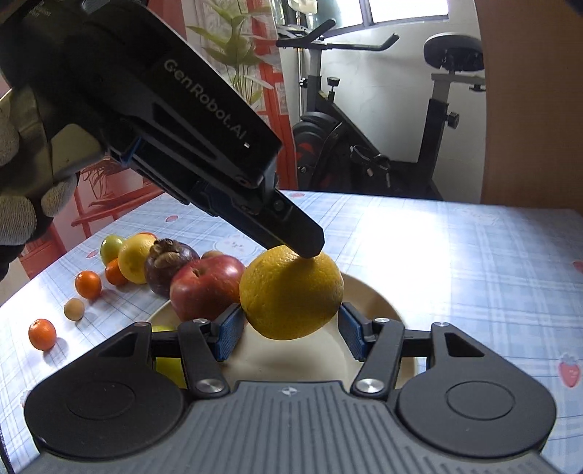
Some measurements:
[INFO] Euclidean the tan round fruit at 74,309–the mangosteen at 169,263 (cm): 14.6
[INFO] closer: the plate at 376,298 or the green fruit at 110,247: plate
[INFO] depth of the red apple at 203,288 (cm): 16.7
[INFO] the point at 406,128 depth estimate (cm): 107.8
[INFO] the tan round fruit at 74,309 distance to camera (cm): 22.8
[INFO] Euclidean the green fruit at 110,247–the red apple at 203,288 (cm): 22.2
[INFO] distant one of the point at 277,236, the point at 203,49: point at 203,49
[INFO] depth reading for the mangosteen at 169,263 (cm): 22.5
